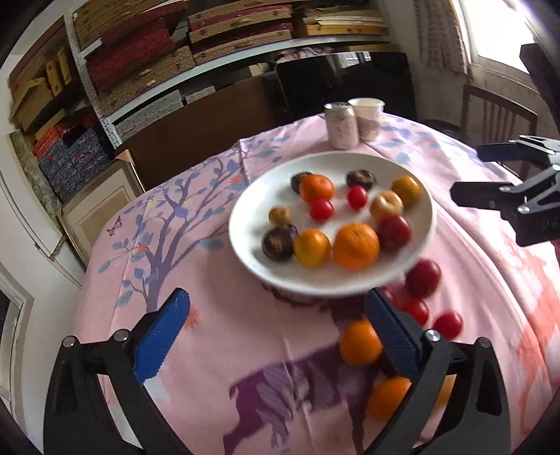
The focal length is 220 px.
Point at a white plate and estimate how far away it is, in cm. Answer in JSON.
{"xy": [329, 280], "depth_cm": 20.3}
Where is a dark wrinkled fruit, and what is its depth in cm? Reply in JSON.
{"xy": [360, 177], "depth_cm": 27.6}
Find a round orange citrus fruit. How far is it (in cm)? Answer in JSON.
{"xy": [356, 242], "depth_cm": 18.3}
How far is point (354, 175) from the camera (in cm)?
28.4
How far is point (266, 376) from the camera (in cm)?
16.0
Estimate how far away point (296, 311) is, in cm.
19.8
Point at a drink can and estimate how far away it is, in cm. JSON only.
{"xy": [339, 114], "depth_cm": 34.9}
